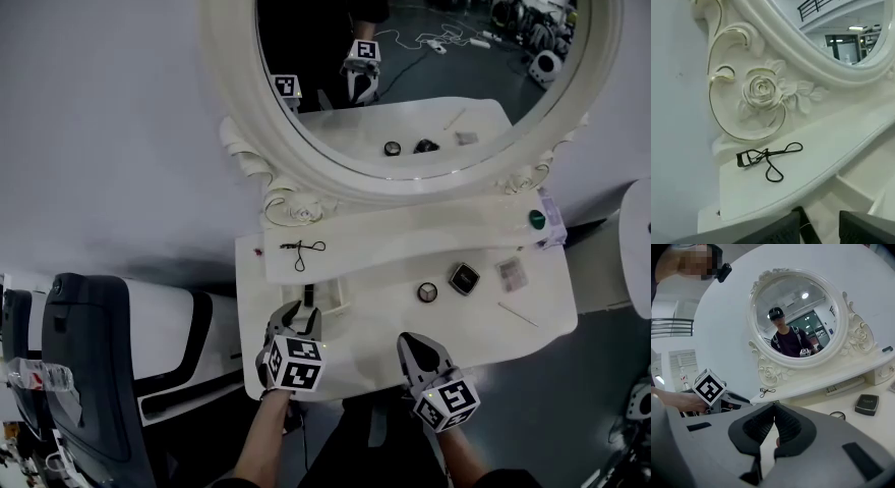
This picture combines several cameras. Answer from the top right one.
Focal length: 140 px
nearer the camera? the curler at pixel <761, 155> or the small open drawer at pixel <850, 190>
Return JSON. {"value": "small open drawer"}
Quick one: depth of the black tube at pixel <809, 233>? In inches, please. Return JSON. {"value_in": 5.9}
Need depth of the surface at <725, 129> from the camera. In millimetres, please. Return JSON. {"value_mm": 234}
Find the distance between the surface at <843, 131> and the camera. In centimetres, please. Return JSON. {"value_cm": 22.5}
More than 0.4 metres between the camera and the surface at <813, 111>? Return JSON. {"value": false}
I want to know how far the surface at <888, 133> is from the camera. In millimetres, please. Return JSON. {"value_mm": 292}
